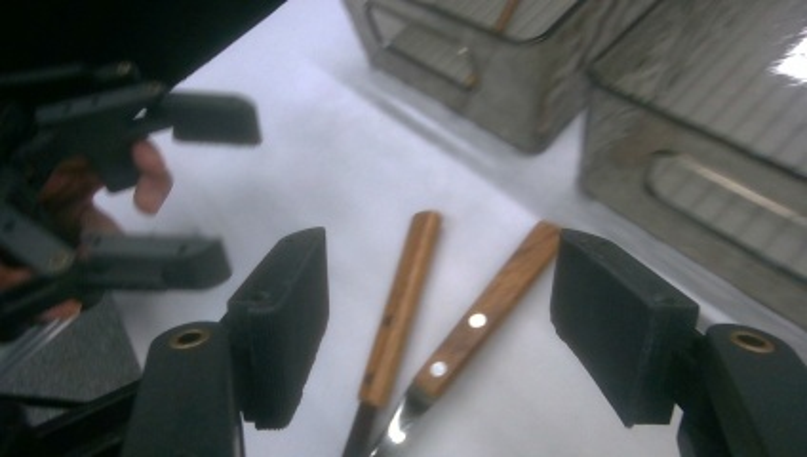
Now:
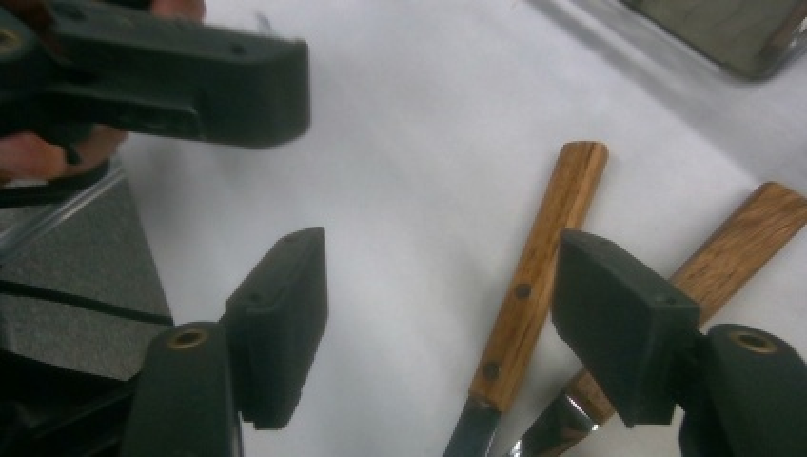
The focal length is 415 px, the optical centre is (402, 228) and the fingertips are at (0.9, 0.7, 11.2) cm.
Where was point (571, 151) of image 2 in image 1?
[417, 219]
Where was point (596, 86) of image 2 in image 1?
[438, 170]
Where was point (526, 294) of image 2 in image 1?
[389, 322]
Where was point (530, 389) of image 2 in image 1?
[399, 389]
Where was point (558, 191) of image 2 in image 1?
[410, 247]
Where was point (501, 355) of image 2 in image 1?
[375, 368]
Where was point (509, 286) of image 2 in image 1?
[381, 318]
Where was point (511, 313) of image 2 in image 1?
[381, 337]
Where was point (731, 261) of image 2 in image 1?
[515, 277]
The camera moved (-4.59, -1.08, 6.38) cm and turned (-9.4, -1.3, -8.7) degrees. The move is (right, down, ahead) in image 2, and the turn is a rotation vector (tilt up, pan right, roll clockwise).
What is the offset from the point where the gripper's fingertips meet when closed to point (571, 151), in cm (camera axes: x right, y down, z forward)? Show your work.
Match in image 1: (417, 219)
Lens distortion: small
Without the rotation = (417, 219) rotated by (9.4, 1.3, 8.7) degrees = (433, 153)
Shift in x = 433 - 571 = -138 px
Pixels from centre = 433 - 402 = 31 px
Depth = (focal length · move right - pixels from centre · move ahead) / shift = (415 · (-4.59) - 31 · 6.38) / (-138) = (-1904.85 - 197.78) / (-138) = -2102.63 / (-138) = 15.2 cm
Right of the camera = (x - centre x) · depth / focal length = (571 - 402) · 15.2 / 415 = 6.2 cm
Down from the camera = (y - centre y) · depth / focal length = (151 - 228) · 15.2 / 415 = -2.8 cm
Offset = (right, down, depth) - fingertips = (6.2, -2.8, 15.2) - (0.9, 0.7, 11.2) = (5.3, -3.5, 4.0) cm
If I closed now, would that point be between the fingertips? no
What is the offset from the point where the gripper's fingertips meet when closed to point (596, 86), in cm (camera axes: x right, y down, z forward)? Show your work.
Match in image 1: (438, 170)
Lens distortion: small
Without the rotation = (438, 170) rotated by (9.4, 1.3, 8.7) degrees = (463, 106)
Shift in x = 463 - 596 = -133 px
Pixels from centre = 463 - 402 = 61 px
Depth = (focal length · move right - pixels from centre · move ahead) / shift = (415 · (-4.59) - 61 · 6.38) / (-133) = (-1904.85 - 389.18) / (-133) = -2294.03 / (-133) = 17.2 cm
Right of the camera = (x - centre x) · depth / focal length = (596 - 402) · 17.2 / 415 = 8.0 cm
Down from the camera = (y - centre y) · depth / focal length = (86 - 228) · 17.2 / 415 = -5.9 cm
Offset = (right, down, depth) - fingertips = (8.0, -5.9, 17.2) - (0.9, 0.7, 11.2) = (7.1, -6.6, 6.0) cm
If I closed now, would that point be between the fingertips? no
